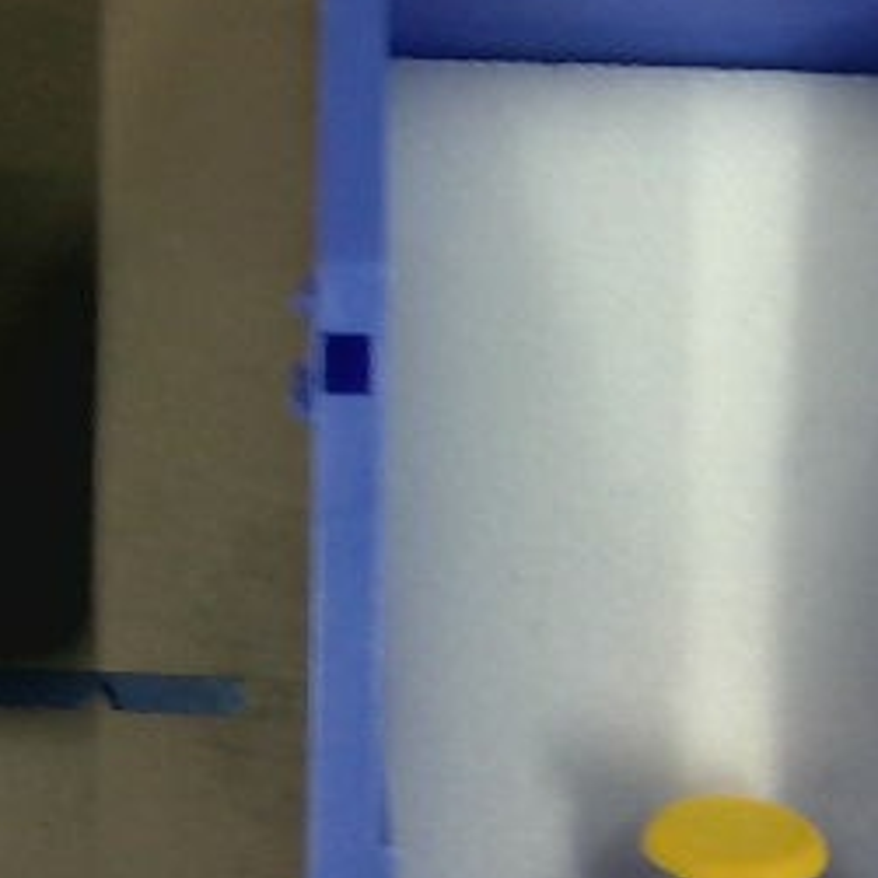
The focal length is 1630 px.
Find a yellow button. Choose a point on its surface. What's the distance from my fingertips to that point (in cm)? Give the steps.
Where the fingertips would meet: at (399, 848), depth ≈ 16.0 cm
Yellow button: at (729, 848), depth ≈ 35.6 cm
Ahead = object depth - fingertip depth = 35.6 - 16.0 = 19.6 cm
Right of the fingertips ≈ 8.6 cm
Down from the fingertips ≈ 7.1 cm
Distance = √(ahead² + right² + down²) = √(19.6² + 8.6² + 7.1²) = 22.6 cm
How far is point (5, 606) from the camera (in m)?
0.41
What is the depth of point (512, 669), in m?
0.38
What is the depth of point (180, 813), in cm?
41.1
